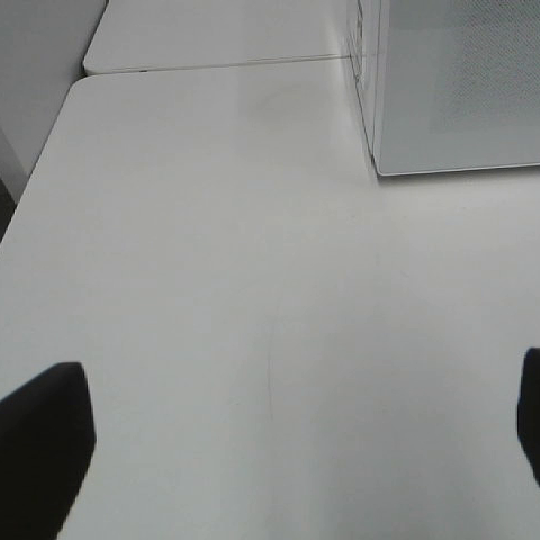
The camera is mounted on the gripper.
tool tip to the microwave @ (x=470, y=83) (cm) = 38.5
